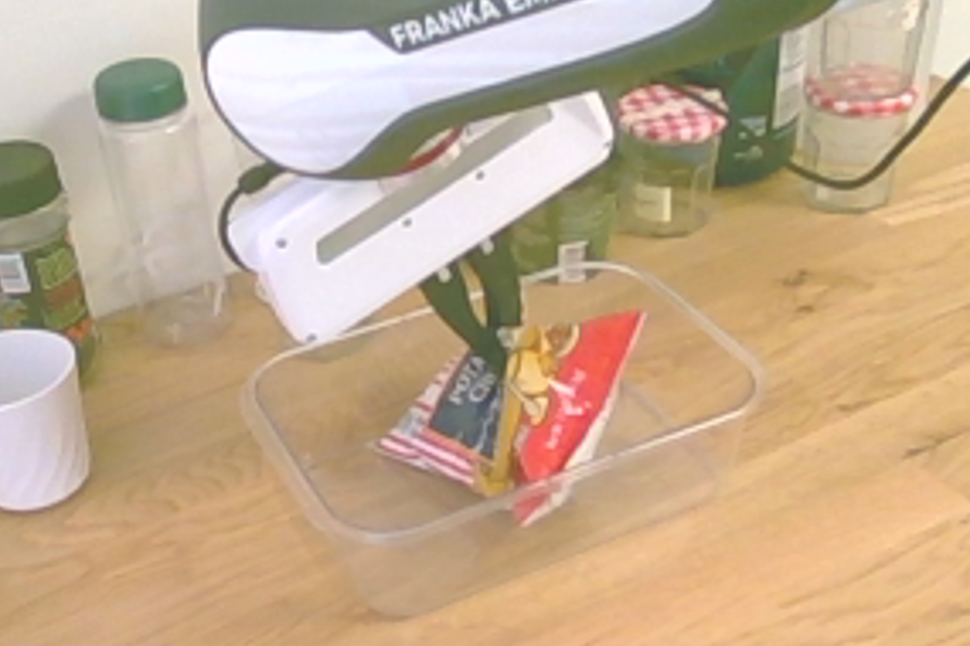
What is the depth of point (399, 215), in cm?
67.7
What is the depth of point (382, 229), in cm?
67.7
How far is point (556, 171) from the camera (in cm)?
70.4
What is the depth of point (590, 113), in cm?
69.3
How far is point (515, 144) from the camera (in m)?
0.686
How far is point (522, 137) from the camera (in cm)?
68.6
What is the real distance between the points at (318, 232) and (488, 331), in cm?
12.6
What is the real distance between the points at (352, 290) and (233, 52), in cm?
21.3
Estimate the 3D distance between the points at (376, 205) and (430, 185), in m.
0.030
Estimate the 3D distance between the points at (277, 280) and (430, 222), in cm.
8.4
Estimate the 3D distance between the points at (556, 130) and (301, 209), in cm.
14.0
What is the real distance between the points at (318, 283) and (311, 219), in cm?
3.5
